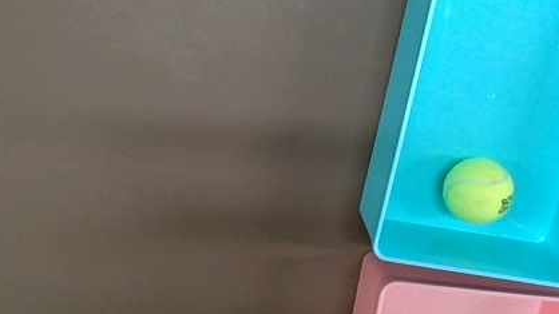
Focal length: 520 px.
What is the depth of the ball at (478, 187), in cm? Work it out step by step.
True size ≈ 6.7 cm
Edge pixels: (478, 157), (478, 223)
Apparent size = 223 - 157 = 66 px
Distance = focal length × true size / apparent size = 520 × 6.7 / 66 = 52.8 cm
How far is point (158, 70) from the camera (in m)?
0.525
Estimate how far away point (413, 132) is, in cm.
55.0
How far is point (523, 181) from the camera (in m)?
0.567
